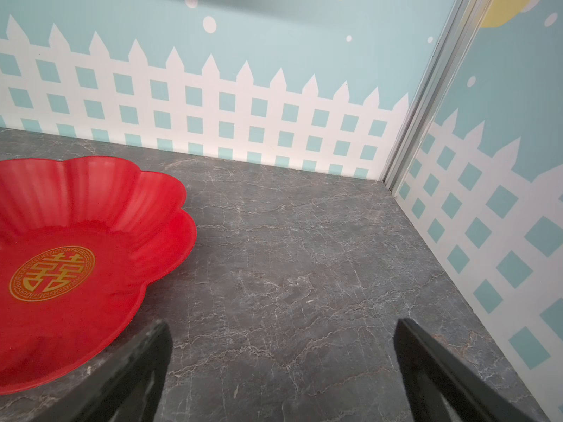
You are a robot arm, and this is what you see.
Relative to the jaws, the side-to-side position of the red flower-shaped fruit bowl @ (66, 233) is 23.4cm left.
Projected onto the approach axis, the distance from the fingertips to the red flower-shaped fruit bowl comes to 15.7cm.
